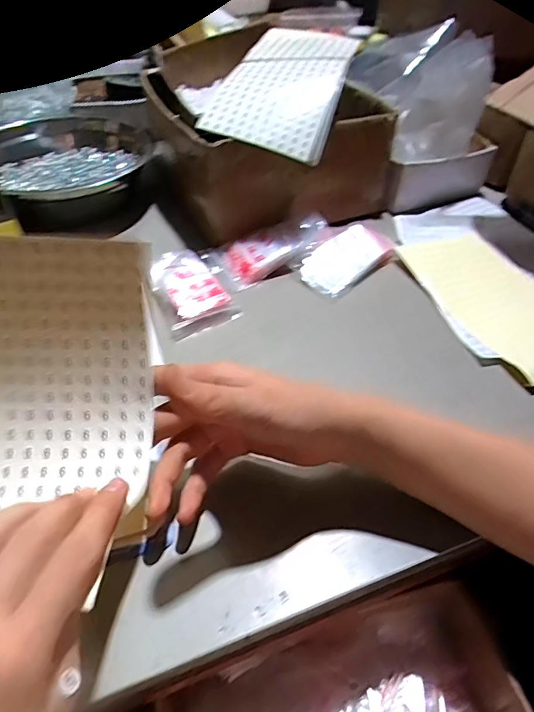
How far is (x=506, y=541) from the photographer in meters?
0.296

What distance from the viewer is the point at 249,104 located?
0.515 metres

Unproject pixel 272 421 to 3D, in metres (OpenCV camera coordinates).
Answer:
(0.003, 0.037, 0.266)

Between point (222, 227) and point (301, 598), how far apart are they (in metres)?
0.402

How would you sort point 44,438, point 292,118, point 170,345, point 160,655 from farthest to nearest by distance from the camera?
point 292,118 > point 170,345 > point 44,438 > point 160,655

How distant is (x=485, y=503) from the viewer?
0.947 ft

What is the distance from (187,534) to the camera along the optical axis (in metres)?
0.317

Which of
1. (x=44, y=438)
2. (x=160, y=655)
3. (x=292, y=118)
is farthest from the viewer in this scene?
(x=292, y=118)

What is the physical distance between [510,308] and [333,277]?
209 millimetres

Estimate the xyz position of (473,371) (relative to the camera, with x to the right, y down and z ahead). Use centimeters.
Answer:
(20.3, 1.5, 45.6)

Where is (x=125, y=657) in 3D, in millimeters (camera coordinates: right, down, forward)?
(-81, 173, 266)

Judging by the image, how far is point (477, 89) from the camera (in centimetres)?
61.9

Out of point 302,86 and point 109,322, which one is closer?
point 109,322

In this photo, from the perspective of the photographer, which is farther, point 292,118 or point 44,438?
point 292,118

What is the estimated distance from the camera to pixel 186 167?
1.893 ft

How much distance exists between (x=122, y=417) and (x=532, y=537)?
269mm

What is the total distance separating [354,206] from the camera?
0.663 m

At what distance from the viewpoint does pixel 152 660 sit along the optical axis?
26.7 centimetres

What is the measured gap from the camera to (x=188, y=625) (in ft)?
0.927

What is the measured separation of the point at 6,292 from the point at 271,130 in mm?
345

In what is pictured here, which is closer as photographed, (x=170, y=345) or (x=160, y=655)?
(x=160, y=655)

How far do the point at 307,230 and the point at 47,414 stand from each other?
1.166ft

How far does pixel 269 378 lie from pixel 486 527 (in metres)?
0.169
